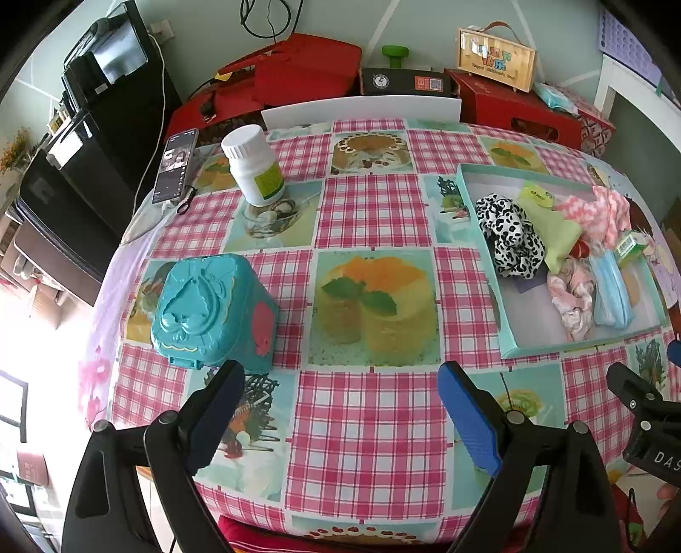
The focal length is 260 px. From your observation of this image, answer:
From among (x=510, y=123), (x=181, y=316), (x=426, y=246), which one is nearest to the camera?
(x=181, y=316)

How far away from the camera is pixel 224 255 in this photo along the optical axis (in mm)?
174

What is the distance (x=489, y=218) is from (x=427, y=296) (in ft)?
0.309

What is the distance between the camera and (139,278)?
0.932 ft

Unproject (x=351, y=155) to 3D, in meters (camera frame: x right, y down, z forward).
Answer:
(0.018, -0.200, 0.344)

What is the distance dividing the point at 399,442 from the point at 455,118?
0.541 metres

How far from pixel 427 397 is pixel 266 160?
29.1cm

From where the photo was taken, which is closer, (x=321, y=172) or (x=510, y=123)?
(x=321, y=172)

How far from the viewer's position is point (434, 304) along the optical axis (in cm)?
22.1

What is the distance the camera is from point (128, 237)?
341 millimetres

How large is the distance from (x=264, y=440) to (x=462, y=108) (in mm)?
703

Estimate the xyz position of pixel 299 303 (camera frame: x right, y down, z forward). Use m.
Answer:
(-0.037, 0.010, 0.243)

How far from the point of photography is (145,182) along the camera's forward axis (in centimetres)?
45.2

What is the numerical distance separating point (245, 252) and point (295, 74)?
0.382 m

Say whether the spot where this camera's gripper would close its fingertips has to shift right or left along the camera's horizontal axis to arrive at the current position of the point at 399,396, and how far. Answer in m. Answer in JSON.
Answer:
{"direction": "right", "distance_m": 0.048}

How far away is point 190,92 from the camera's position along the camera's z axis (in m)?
0.550

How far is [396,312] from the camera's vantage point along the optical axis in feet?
0.735

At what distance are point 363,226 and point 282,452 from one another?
233 mm

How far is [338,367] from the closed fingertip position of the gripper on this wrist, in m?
0.085

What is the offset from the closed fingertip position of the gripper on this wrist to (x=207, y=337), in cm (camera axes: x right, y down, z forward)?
(-8.2, -0.7, 1.6)

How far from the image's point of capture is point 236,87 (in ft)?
1.458

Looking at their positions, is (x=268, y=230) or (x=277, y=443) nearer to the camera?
(x=277, y=443)

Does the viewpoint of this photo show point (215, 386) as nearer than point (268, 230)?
Yes

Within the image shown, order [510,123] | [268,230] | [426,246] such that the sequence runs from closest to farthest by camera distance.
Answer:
[426,246], [268,230], [510,123]

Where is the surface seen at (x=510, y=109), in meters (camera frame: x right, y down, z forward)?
(0.370, -0.398, 0.369)

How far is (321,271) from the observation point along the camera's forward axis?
254 millimetres

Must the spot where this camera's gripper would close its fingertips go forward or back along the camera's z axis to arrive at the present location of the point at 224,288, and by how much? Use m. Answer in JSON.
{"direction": "forward", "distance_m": 0.030}
